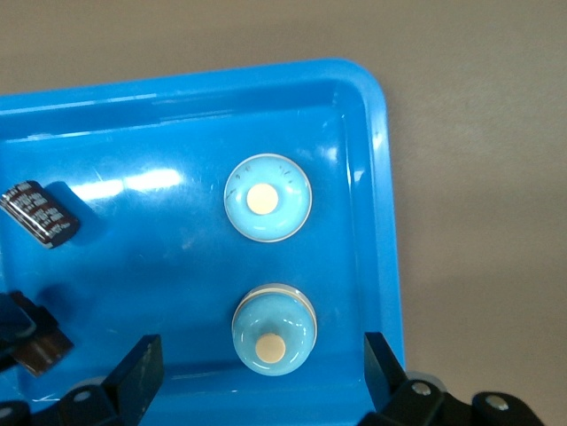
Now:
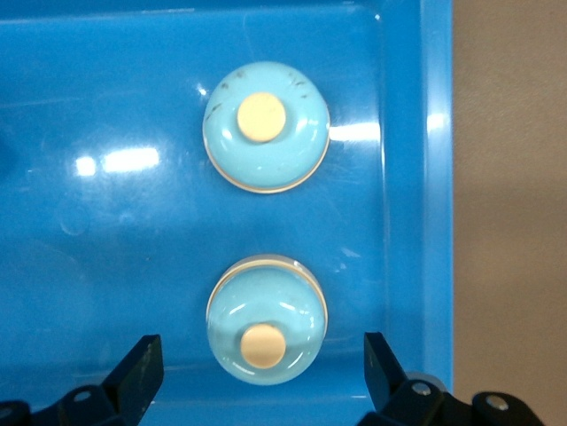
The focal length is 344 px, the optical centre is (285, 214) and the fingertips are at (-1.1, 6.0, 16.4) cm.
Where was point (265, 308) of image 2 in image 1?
[271, 322]
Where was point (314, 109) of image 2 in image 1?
[297, 189]
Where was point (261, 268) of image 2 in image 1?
[268, 294]
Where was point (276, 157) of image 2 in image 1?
[274, 222]
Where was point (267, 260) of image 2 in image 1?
[273, 288]
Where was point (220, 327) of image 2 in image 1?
[241, 336]
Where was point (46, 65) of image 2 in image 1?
[117, 158]
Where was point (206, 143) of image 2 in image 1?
[227, 212]
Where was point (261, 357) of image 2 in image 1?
[269, 356]
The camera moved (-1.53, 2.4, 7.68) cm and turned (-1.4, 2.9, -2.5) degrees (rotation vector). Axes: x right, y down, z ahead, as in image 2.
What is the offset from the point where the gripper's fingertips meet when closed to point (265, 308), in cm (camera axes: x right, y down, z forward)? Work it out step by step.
In image 1: (271, 322)
Lens distortion: small
With the camera's turn undone = (271, 322) rotated by (1.4, -2.9, 2.5) degrees = (249, 312)
Disparity in x = 249 - 265 = -16 px
Pixels from centre = 249 - 285 = -36 px
Depth = (focal length × move right - pixels from centre × move ahead) / disparity = (344 × (-1.53) - (-36) × 7.68) / (-16) = (-526.32 - (-276.48)) / (-16) = -249.84 / (-16) = 15.6 cm
Right of the camera = (x - centre x) × depth / focal length = (265 - 285) × 15.6 / 344 = -0.9 cm
Down from the camera = (y - centre y) × depth / focal length = (308 - 214) × 15.6 / 344 = 4.3 cm
From the fingertips = (right, down, depth) - fingertips = (-0.9, 4.3, 15.6) - (-1.1, 6.0, 16.4) = (0.2, -1.7, -0.8) cm
Is that point where the fingertips would close? maybe
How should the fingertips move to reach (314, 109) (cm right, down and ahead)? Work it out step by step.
In image 1: (297, 189)
Lens distortion: small
With the camera's turn undone = (297, 189) rotated by (1.4, -2.9, 2.5) degrees = (281, 181)
Disparity in y = 181 - 109 = 72 px
Pixels from centre = 181 - 214 = -33 px
Depth = (focal length × move down - pixels from centre × move ahead) / disparity = (344 × 2.4 - (-33) × 7.68) / 72 = (825.6 - (-253.44)) / 72 = 1079.04 / 72 = 15.0 cm
Right of the camera = (x - centre x) × depth / focal length = (314 - 285) × 15.0 / 344 = 1.3 cm
Down from the camera = (y - centre y) × depth / focal length = (109 - 214) × 15.0 / 344 = -4.6 cm
From the fingertips = (right, down, depth) - fingertips = (1.3, -4.6, 15.0) - (-1.1, 6.0, 16.4) = (2.4, -10.6, -1.4) cm
Is that point where the fingertips would close? no
